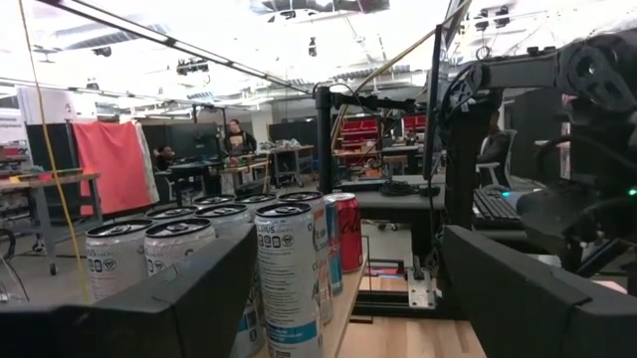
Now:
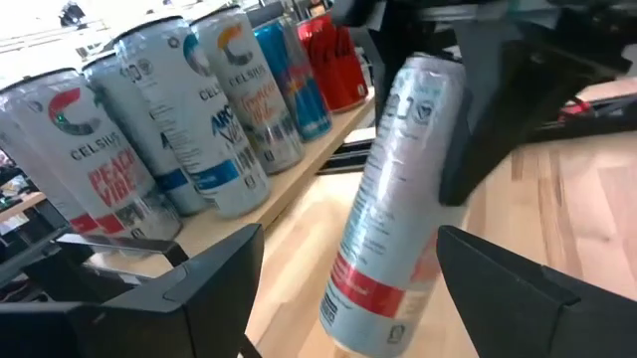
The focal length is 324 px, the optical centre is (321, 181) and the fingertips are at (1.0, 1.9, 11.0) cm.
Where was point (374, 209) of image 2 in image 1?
out of view
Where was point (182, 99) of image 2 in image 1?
[302, 269]
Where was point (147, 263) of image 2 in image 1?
out of view
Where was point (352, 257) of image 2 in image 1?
out of view
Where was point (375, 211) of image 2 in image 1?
out of view
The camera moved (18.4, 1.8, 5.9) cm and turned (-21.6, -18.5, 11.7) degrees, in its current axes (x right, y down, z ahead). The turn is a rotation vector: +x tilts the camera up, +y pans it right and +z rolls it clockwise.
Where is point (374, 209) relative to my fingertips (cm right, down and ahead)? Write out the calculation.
Same point in image 1: out of view, so can't triangulate
Estimated depth ≈ 15.7 cm
Right of the camera = (x − centre x) × depth / focal length = (374 − 321) × 15.7 / 324 = 2.6 cm
Down from the camera = (y − centre y) × depth / focal length = (209 − 181) × 15.7 / 324 = 1.4 cm
Offset = (right, down, depth) − fingertips = (2.6, 1.4, 15.7) − (1.0, 1.9, 11.0) = (1.6, -0.5, 4.7) cm
Would the fingertips close on that exact spot? no
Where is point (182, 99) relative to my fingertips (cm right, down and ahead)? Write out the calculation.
Same point in image 1: (302, 269)
Lens distortion: small
With the camera's turn undone = (302, 269) rotated by (21.6, 18.5, -11.7) degrees = (414, 136)
Shift in x = 414 − 182 = 232 px
Pixels from centre = 414 − 321 = 93 px
Depth = (focal length × move right − pixels from centre × move ahead) / shift = (324 × 18.4 − 93 × 5.9) / 232 = (5961.6 − 548.7) / 232 = 5412.9 / 232 = 23.3 cm
Right of the camera = (x − centre x) × depth / focal length = (182 − 321) × 23.3 / 324 = -10.0 cm
Down from the camera = (y − centre y) × depth / focal length = (99 − 181) × 23.3 / 324 = -5.9 cm
Offset = (right, down, depth) − fingertips = (-10.0, -5.9, 23.3) − (1.0, 1.9, 11.0) = (-11.0, -7.8, 12.3) cm
Would the fingertips close on that exact spot? no
